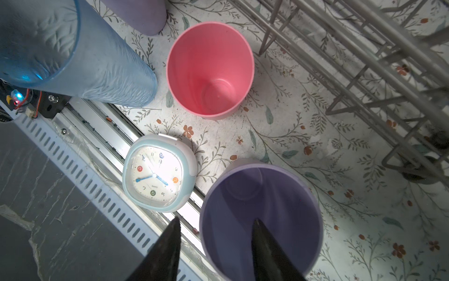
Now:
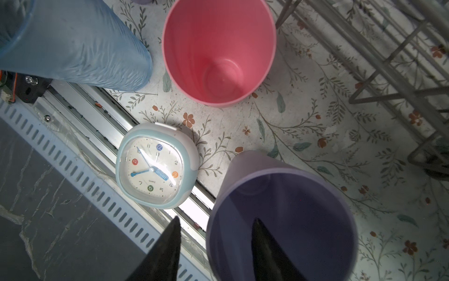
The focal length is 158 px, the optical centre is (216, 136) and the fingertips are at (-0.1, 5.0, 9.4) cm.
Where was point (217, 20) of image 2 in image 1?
[210, 49]
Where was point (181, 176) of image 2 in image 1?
[180, 181]
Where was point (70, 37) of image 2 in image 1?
[97, 66]
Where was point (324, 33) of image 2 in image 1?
[303, 57]
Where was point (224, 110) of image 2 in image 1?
[219, 122]
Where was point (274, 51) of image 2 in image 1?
[253, 71]
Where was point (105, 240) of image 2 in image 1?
[109, 246]
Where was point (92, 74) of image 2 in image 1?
[109, 93]
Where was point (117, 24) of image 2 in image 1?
[130, 53]
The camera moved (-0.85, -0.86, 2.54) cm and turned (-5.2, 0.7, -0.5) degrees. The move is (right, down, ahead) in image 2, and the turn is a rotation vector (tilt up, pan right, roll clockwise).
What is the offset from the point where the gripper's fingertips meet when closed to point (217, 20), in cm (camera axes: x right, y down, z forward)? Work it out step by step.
Same point in image 1: (210, 49)
Lens distortion: small
With the camera's turn undone = (210, 49) rotated by (5.2, -0.7, 0.5) degrees = (209, 29)
Parallax in y = 29 - 20 = 9 px, too small to triangulate
Estimated depth ≈ 13.5 cm
Right of the camera ≈ 0.1 cm
Down from the camera ≈ -9.4 cm
From the fingertips = (right, down, depth) - fingertips = (0.1, -9.4, 13.5) - (-0.1, 5.0, 9.4) = (0.2, -14.4, 4.1) cm
If I closed now, would that point be between the fingertips? no
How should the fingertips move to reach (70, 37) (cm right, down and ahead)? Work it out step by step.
Same point in image 1: (97, 66)
Lens distortion: small
With the camera's turn undone = (97, 66) rotated by (5.2, -0.7, 0.5) degrees = (89, 46)
Parallax in x = 89 - 70 = 19 px
Pixels from centre = 89 - 216 = -127 px
Depth = (focal length · move right - pixels from centre · move ahead) / parallax = (158 · (-0.85) - (-127) · 2.54) / 19 = (-134.3 - (-322.58)) / 19 = 188.28 / 19 = 9.9 cm
Right of the camera ≈ -9.2 cm
Down from the camera ≈ -5.9 cm
From the fingertips = (right, down, depth) - fingertips = (-9.2, -5.9, 9.9) - (-0.1, 5.0, 9.4) = (-9.1, -10.9, 0.5) cm
If I closed now, would that point be between the fingertips? no
